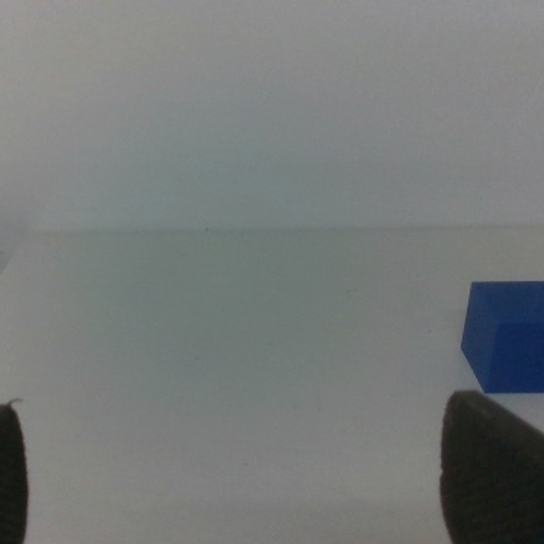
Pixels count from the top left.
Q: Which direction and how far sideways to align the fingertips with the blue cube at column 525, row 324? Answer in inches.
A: right 6.9 in
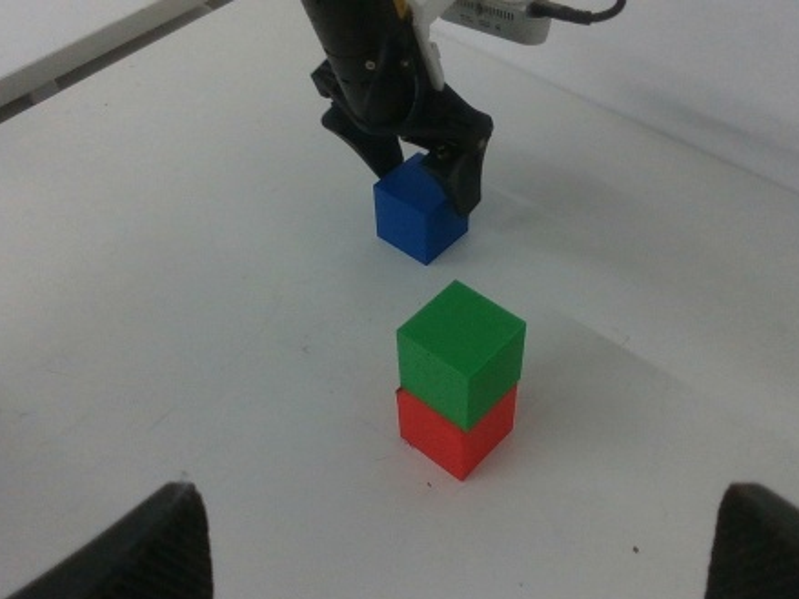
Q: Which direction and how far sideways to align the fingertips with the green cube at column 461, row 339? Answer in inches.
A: right 0.6 in
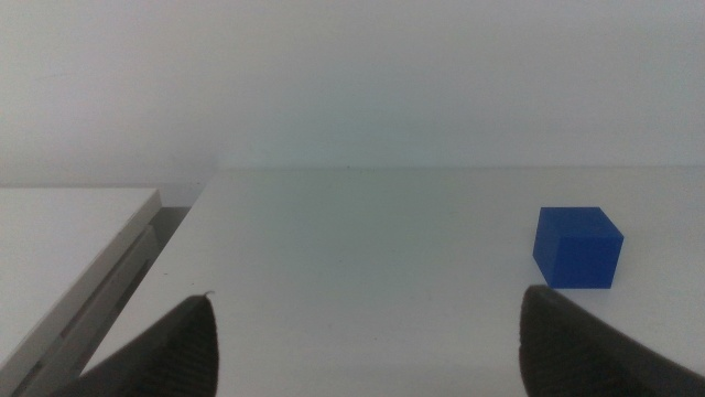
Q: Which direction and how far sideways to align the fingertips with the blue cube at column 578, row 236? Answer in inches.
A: right 6.8 in
